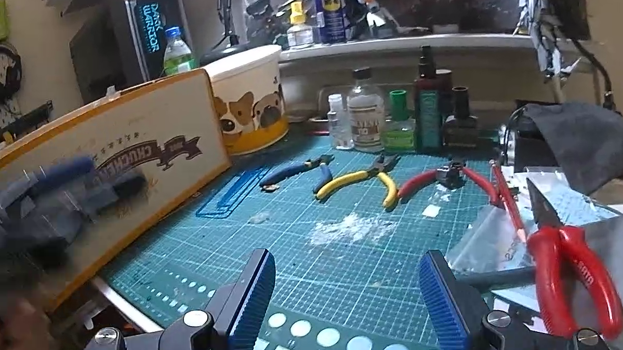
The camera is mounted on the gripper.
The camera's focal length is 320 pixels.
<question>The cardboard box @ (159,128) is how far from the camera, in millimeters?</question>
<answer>That's 336 mm.</answer>
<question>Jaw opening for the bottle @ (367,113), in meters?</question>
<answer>Around 0.046 m across.</answer>
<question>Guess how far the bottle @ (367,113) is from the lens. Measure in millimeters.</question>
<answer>I'd say 413 mm.</answer>
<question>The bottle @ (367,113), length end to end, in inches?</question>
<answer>It measures roughly 4.4 in.</answer>
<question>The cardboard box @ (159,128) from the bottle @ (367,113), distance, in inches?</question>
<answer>That's roughly 10.4 in.</answer>
